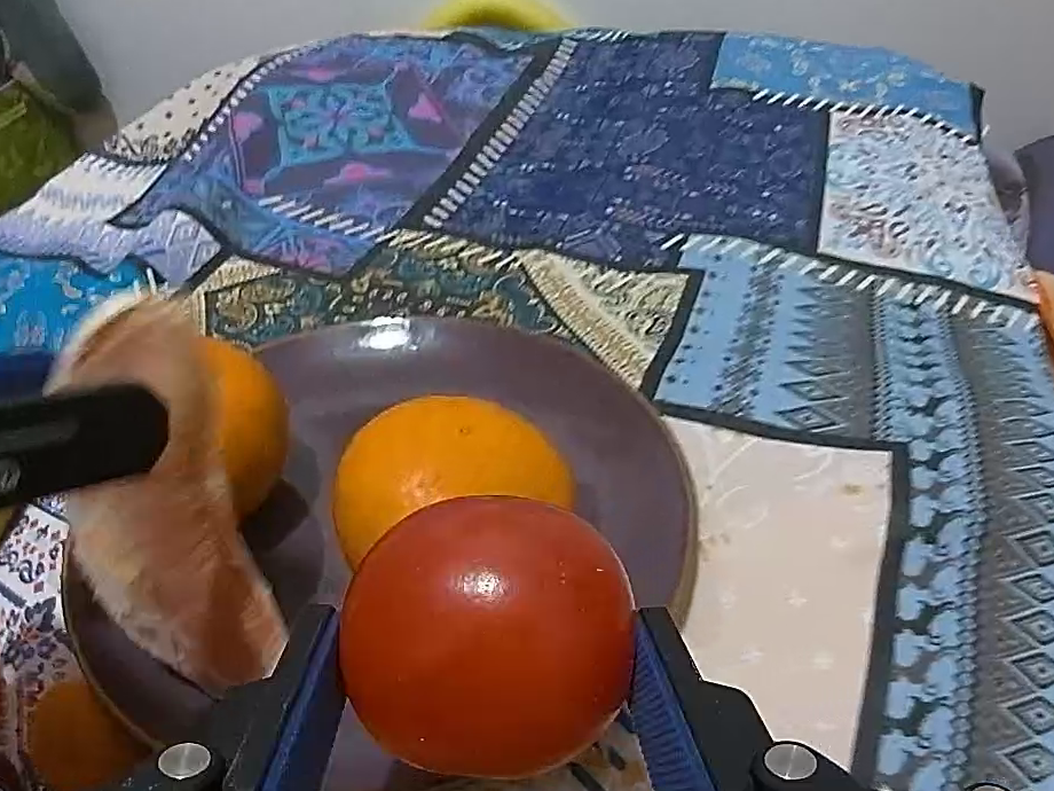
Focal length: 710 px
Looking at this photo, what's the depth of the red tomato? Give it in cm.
9.9 cm
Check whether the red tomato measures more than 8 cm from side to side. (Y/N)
N
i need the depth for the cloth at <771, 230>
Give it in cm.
32.5 cm
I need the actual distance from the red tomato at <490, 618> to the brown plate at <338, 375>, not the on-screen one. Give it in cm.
18.3 cm
